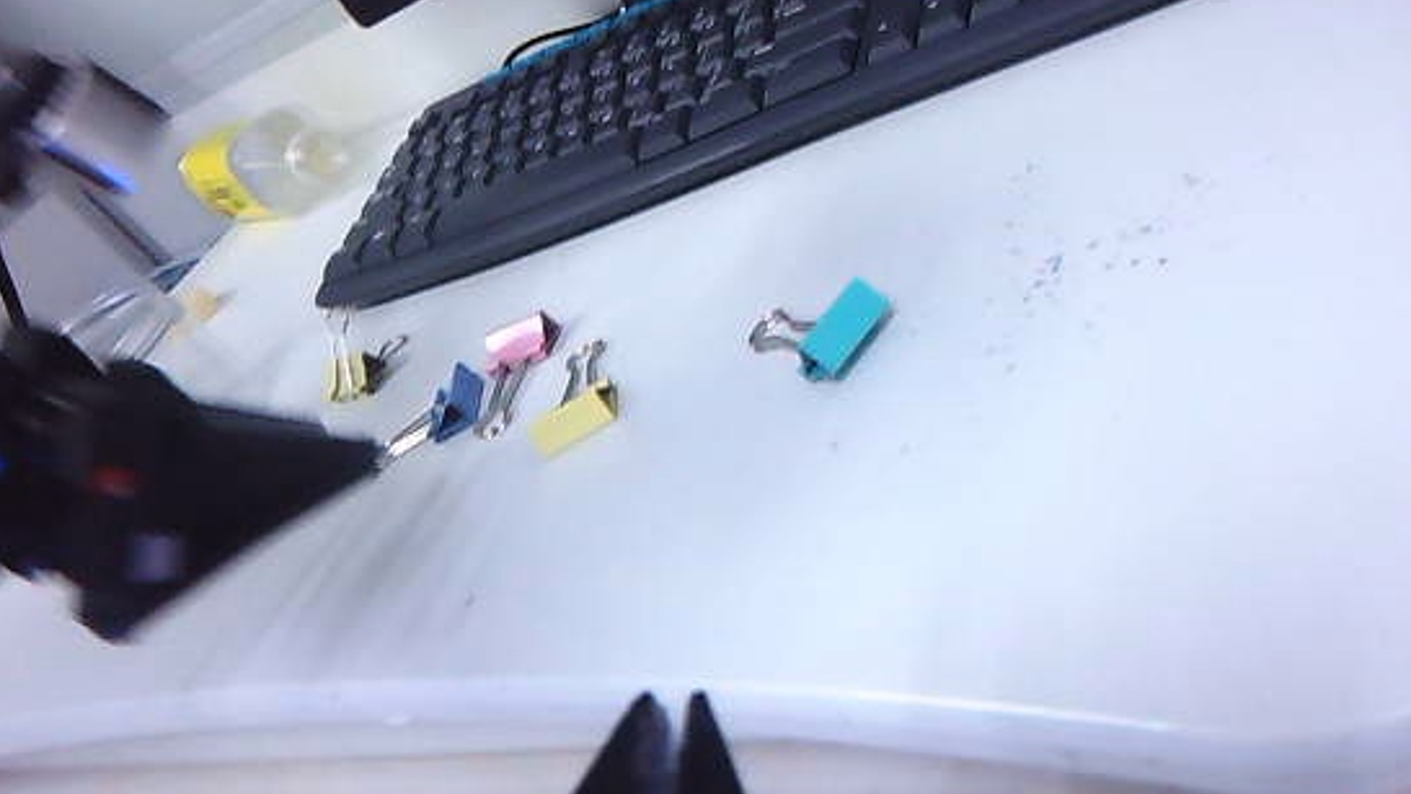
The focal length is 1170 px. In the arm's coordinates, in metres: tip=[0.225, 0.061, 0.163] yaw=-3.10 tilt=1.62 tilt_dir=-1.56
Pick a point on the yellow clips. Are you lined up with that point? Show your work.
Yellow clips: at (355, 371)
Spot straight below the gripper: below the image
Offset right in the image ~ -0.237 m
Offset up in the image ~ 0.316 m
Image right, in the arm's axes = (cos(yaw), sin(yaw)) = (cos(-3.10), sin(-3.10)) = (-0.999, -0.042)
Image up, in the arm's axes = (-sin(yaw), cos(yaw)) = (0.042, -0.999)
Move = offset right * image right + offset up * image up = -0.237 * (-0.999, -0.042) + 0.316 * (0.042, -0.999) = (0.250, -0.306) m
Target = tip + move = (0.225, 0.061) + (0.250, -0.306) = (0.475, -0.245) m
Length of the move = sqrt(0.250**2 + (-0.306)**2) = 0.395 m
Lined up (within 0.02 m)? 0.395 >= 0.02, so no
